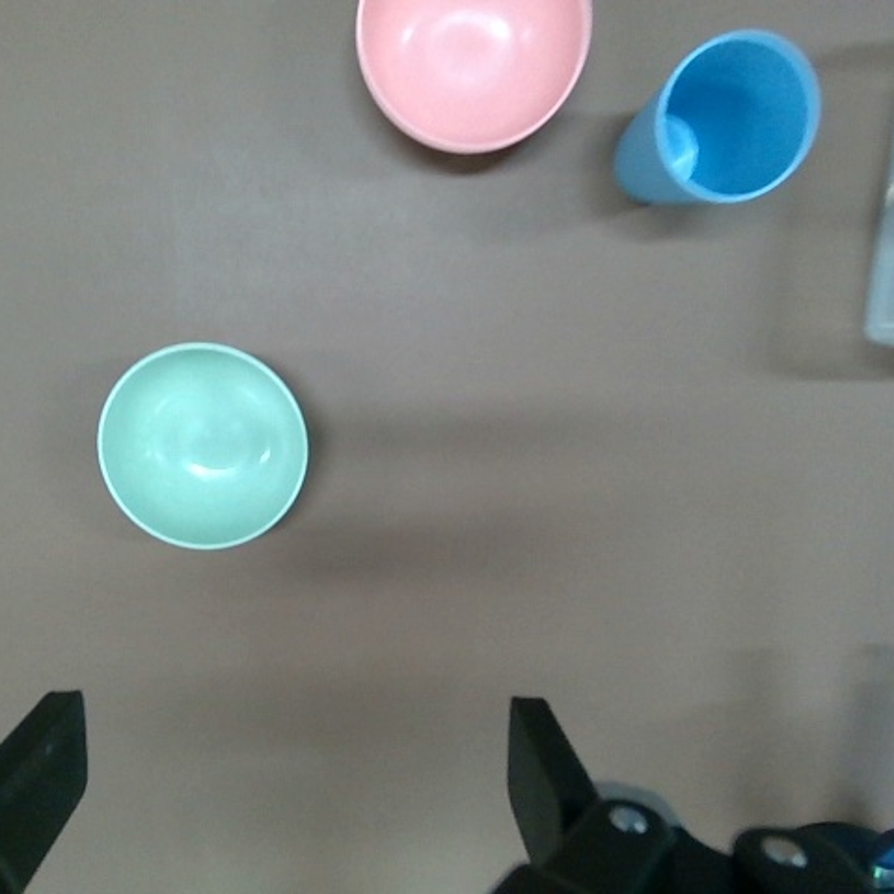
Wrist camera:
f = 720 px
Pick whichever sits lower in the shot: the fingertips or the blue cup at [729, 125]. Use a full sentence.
In the shot, the fingertips appear lower than the blue cup at [729, 125].
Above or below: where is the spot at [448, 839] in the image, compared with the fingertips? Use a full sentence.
The spot at [448, 839] appears below the fingertips in the image.
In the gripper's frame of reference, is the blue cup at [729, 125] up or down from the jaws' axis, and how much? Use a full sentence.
The up/down move of the end effector in its own frame that lines it up with the blue cup at [729, 125] is 22.3 centimetres up.
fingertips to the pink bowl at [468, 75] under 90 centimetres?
Yes
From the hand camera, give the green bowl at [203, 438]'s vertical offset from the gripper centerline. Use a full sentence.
According to the wrist camera, the green bowl at [203, 438] sits relative to the claw's center line at 2.8 centimetres up.
